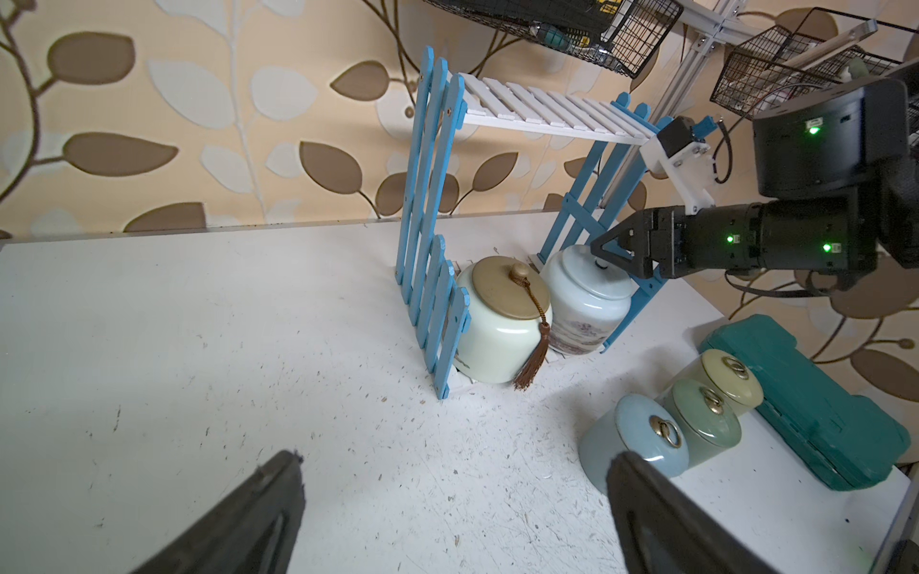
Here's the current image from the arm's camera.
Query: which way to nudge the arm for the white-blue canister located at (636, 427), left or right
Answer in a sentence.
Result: In the photo, the white-blue canister located at (636, 427) is found to the right of the gripper.
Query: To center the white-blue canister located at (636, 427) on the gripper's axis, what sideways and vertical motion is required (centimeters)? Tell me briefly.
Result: You'd move 18.2 centimeters right and 18.2 centimeters down.
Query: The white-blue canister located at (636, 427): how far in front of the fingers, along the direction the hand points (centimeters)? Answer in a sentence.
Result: Projected onto the approach axis, the distance from the fingertips to the white-blue canister located at (636, 427) comes to 16.9 centimeters.
